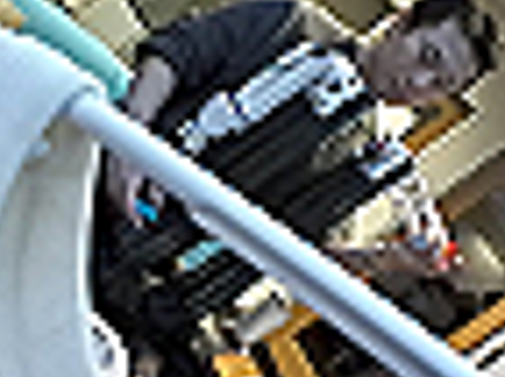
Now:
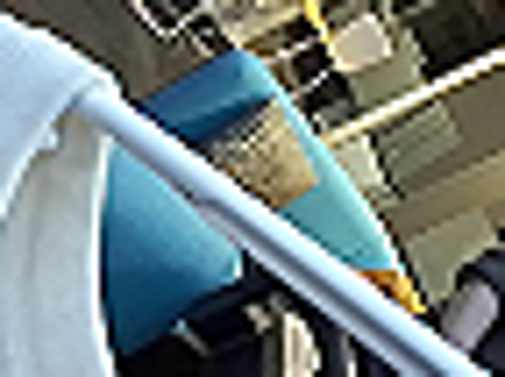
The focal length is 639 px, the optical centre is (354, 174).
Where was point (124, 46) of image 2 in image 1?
out of view
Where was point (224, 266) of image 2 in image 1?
out of view
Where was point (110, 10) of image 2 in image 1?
out of view
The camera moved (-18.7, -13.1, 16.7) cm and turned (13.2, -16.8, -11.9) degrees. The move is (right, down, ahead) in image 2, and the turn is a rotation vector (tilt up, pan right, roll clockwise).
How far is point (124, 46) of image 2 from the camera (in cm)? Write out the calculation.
In image 1: out of view, so can't triangulate
Estimated depth: about 282.4 cm
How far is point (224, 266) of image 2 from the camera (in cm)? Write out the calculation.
In image 1: out of view, so can't triangulate
Estimated depth: about 92.5 cm
